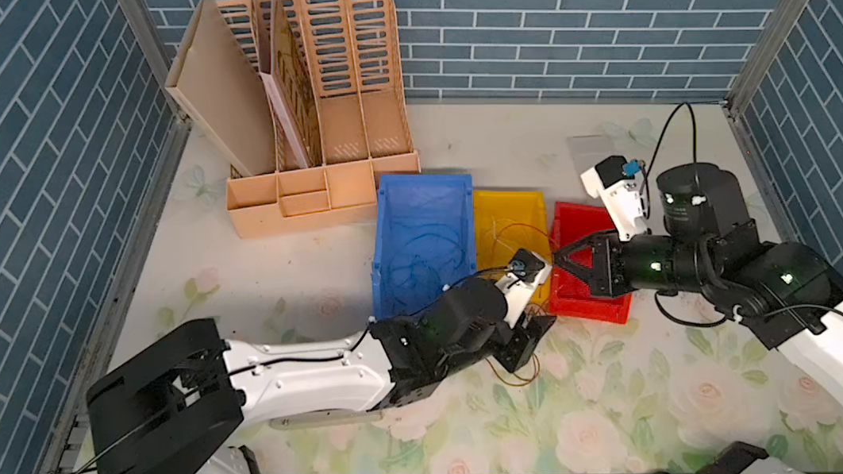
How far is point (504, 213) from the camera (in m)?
1.03
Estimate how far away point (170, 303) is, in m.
0.94
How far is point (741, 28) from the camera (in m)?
1.13
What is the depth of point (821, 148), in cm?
100.9
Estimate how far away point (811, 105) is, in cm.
103.7
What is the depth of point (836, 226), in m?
0.98
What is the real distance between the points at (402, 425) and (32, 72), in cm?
71.3
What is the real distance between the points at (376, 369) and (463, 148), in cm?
64.1
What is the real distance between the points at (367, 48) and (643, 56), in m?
0.56
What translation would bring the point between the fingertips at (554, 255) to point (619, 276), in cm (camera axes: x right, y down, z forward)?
5.0, 0.7, -9.1
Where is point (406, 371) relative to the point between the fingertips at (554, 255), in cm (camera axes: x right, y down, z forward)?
-17.2, 10.1, -10.7
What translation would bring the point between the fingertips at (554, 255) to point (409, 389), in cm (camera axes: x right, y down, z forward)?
-16.9, 12.0, -10.4
